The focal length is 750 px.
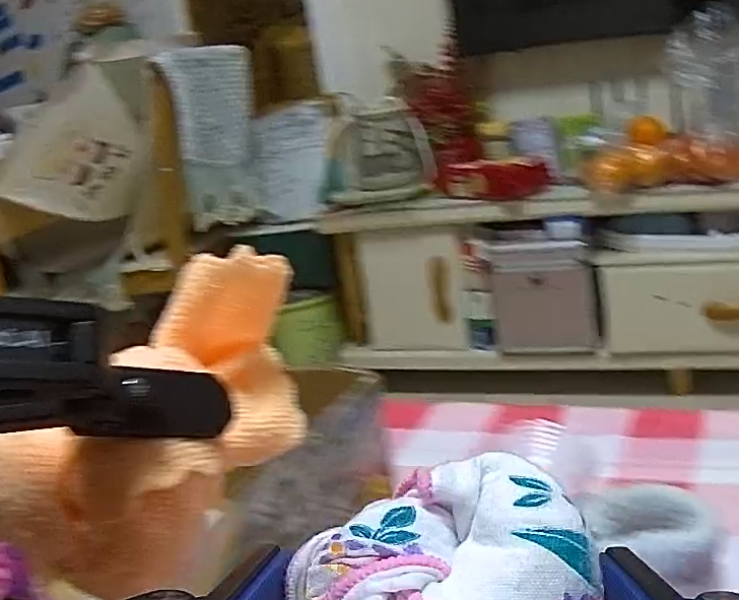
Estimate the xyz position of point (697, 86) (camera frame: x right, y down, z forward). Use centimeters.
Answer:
(56.9, -39.1, 123.8)

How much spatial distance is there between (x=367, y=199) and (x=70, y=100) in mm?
651

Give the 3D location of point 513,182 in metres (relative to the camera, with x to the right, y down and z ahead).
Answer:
(0.261, -0.220, 1.391)

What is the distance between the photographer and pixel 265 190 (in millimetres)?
1829

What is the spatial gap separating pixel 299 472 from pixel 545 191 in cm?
117.9

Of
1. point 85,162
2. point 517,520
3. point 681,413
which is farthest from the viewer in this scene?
point 85,162

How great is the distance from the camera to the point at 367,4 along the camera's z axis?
5.552 ft

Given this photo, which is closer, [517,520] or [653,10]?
[517,520]

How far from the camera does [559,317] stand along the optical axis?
1397 mm

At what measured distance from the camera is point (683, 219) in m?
1.326

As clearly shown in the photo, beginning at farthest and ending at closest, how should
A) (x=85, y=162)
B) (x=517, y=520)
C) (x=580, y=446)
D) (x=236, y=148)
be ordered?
(x=236, y=148), (x=85, y=162), (x=580, y=446), (x=517, y=520)

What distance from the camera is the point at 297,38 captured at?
1814 millimetres

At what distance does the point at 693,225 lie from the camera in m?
1.323

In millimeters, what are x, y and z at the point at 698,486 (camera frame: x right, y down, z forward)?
(187, 104, 400)

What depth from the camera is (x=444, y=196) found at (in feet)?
4.991

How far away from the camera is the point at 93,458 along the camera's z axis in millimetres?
184

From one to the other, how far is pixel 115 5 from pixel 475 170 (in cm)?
111.3

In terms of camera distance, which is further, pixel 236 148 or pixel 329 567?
pixel 236 148

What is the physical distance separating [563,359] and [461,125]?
548 millimetres

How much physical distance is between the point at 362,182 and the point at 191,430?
1458 millimetres

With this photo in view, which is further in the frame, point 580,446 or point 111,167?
point 111,167

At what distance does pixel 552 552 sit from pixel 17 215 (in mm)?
1618

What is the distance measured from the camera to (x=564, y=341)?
1407mm
